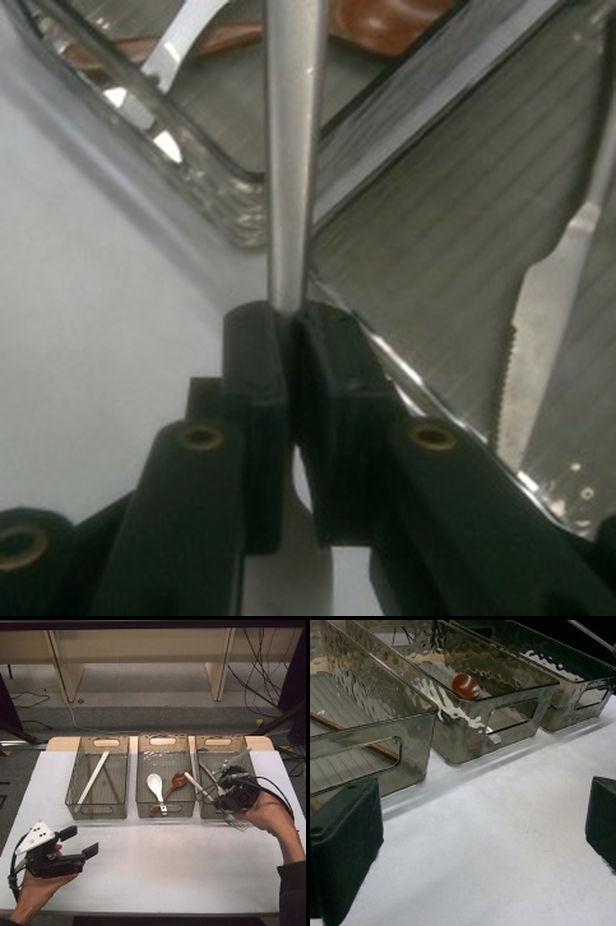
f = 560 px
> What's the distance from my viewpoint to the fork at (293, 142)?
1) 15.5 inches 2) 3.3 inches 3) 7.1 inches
2
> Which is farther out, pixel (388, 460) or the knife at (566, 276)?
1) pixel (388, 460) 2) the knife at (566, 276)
2
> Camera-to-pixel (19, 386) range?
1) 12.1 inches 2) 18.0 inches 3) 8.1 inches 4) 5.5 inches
3
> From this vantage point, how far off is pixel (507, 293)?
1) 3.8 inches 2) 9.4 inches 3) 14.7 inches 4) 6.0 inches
2
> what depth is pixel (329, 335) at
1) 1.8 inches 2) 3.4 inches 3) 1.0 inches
2
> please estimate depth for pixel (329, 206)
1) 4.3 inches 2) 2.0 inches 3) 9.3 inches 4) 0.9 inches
3
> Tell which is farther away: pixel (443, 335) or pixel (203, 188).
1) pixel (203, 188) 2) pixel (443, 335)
2
